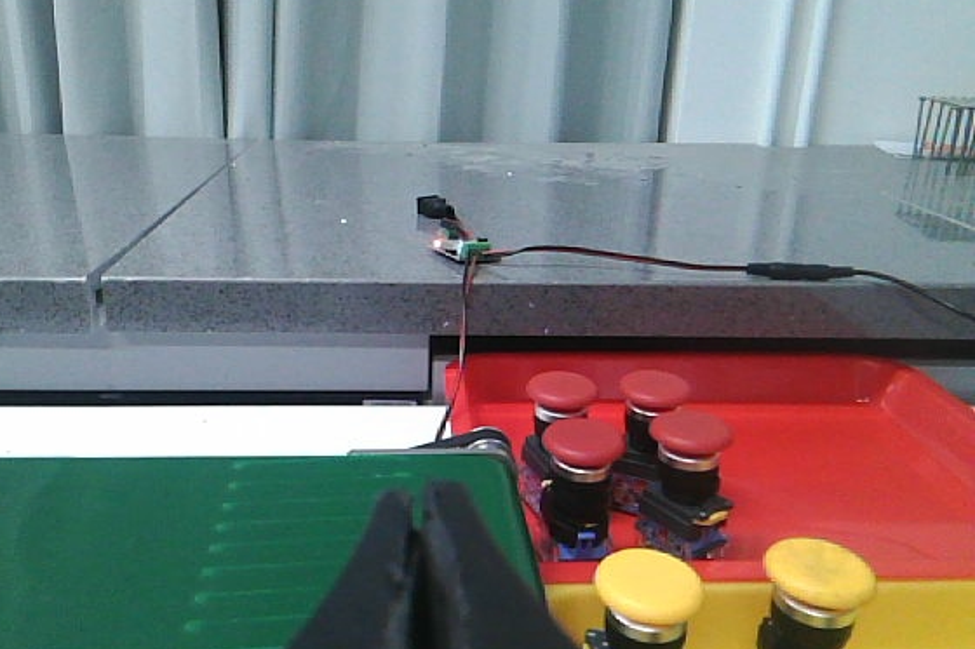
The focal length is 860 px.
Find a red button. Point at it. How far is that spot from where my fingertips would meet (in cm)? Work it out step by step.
Where the fingertips would meet: pixel (434, 554), depth ≈ 11.7 cm
Red button: pixel (582, 442), depth ≈ 39.6 cm
Ahead = object depth − fingertip depth = 39.6 − 11.7 = 27.9 cm
Right of the fingertips ≈ 7.5 cm
Down from the fingertips ≈ 2.5 cm
Distance = √(ahead² + right² + down²) = √(27.9² + 7.5² + 2.5²) = 29.0 cm
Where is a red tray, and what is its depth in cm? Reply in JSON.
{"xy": [853, 451], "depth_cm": 54.7}
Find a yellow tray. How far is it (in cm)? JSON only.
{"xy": [914, 634], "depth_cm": 37.7}
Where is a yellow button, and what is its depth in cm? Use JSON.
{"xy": [645, 583], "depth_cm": 30.4}
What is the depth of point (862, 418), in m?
0.59
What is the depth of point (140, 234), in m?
0.67
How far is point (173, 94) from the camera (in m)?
1.16
